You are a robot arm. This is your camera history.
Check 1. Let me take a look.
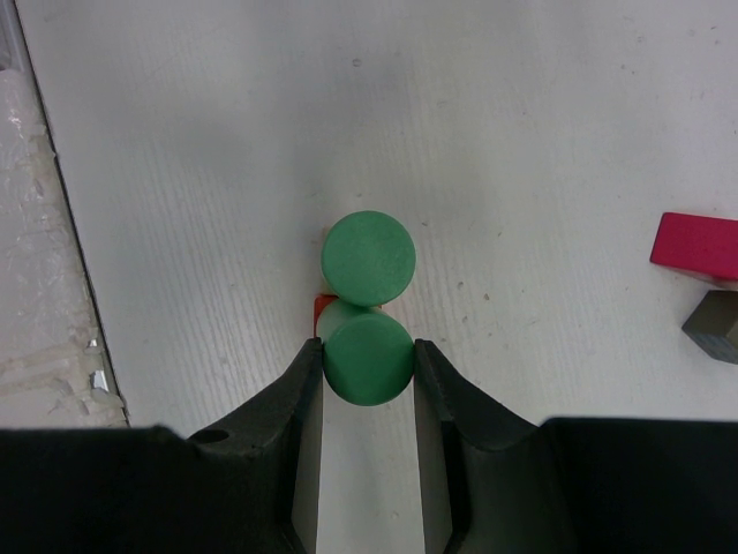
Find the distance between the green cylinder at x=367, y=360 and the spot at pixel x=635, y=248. That's roughly 0.183 m.
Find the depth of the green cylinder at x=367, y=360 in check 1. 0.138 m or so.
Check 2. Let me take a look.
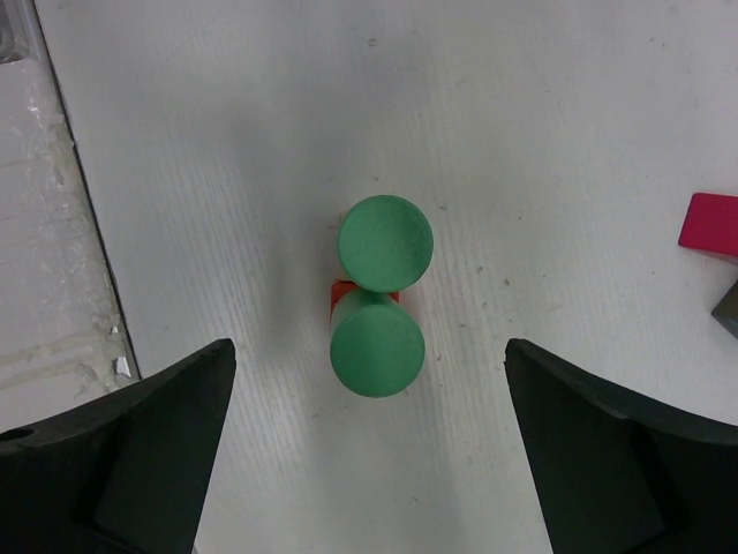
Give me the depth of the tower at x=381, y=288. The camera is 0.135 m from the tower at x=381, y=288.
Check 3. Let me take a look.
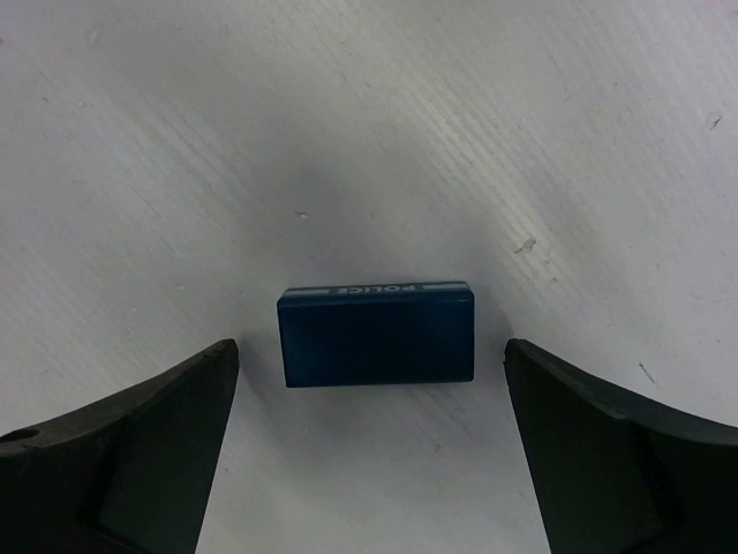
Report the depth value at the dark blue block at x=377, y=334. Maybe 0.137 m.
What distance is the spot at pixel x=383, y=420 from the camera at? 0.159 m, roughly.
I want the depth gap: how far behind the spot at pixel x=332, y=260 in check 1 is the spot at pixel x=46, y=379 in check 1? The spot at pixel x=46, y=379 in check 1 sits 0.066 m further back.
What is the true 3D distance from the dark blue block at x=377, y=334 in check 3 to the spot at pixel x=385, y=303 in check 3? Around 0.010 m, point to point.
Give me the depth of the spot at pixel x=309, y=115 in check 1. Depth: 0.218 m.
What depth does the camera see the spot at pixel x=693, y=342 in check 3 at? The camera is 0.149 m from the spot at pixel x=693, y=342 in check 3.
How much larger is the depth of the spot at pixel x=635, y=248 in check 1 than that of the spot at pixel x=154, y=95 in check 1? The spot at pixel x=635, y=248 in check 1 is farther by 0.036 m.
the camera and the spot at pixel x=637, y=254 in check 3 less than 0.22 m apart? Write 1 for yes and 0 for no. 1
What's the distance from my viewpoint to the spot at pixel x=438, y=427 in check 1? The spot at pixel x=438, y=427 in check 1 sits about 0.080 m away.
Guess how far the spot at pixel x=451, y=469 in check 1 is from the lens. The depth is 0.061 m.
